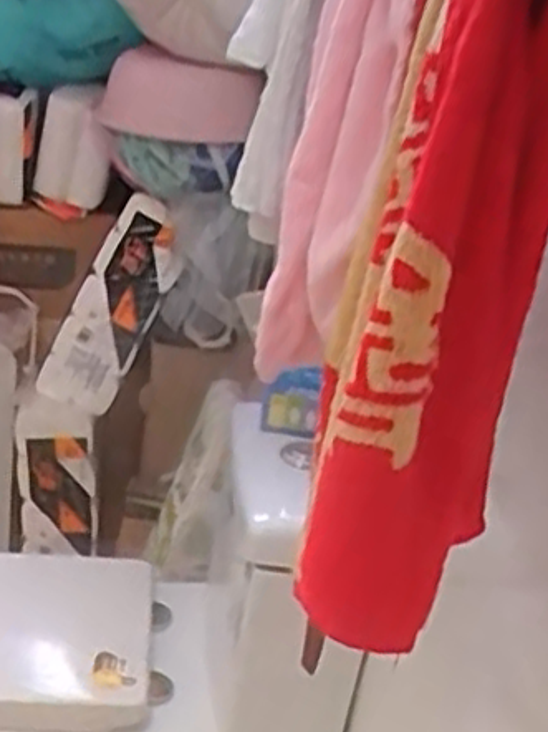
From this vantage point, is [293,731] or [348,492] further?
[293,731]

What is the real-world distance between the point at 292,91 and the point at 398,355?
33.1 centimetres

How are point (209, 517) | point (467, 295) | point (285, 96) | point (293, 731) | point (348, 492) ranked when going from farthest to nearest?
point (209, 517) → point (293, 731) → point (285, 96) → point (467, 295) → point (348, 492)

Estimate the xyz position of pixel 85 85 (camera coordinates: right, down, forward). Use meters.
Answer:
(-0.366, -0.539, 2.033)

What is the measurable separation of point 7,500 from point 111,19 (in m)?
0.952

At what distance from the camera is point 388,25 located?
24.19 inches

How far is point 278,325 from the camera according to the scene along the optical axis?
0.724m

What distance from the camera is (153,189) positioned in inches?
76.17

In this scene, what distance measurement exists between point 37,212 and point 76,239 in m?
0.108

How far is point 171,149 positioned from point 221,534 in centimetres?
70.3

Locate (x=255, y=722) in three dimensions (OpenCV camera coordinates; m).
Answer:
(-0.021, 0.436, 1.227)

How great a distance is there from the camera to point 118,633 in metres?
1.496

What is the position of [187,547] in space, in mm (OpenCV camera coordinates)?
(-151, 319, 1787)

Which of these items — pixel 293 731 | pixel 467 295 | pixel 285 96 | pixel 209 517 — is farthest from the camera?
pixel 209 517

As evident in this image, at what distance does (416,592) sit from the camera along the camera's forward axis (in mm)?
533

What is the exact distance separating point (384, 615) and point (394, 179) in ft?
0.727

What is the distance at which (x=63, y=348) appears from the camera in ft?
6.519

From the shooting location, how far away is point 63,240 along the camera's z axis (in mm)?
2120

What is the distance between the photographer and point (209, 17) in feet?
6.029

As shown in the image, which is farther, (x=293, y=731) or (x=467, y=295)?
(x=293, y=731)

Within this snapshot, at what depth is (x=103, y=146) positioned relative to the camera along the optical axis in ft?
6.520

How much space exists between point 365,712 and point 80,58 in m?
1.388

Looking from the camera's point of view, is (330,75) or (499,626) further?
(499,626)
